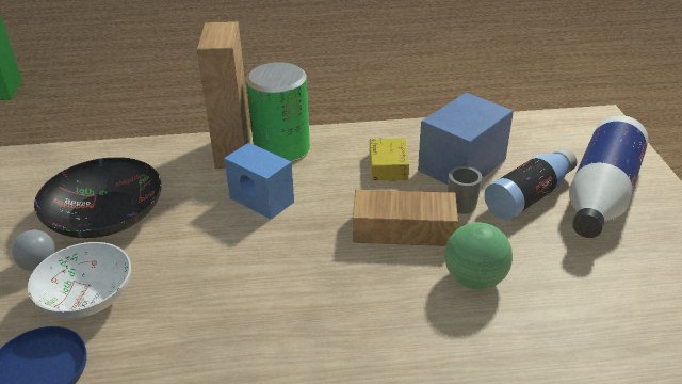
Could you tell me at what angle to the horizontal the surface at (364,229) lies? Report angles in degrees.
90

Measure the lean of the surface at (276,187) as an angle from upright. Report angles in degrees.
0

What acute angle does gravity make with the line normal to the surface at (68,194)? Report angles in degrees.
35

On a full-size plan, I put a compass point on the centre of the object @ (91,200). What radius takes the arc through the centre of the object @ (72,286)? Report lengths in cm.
13.5

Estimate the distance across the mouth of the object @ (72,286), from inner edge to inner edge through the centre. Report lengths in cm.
9.3

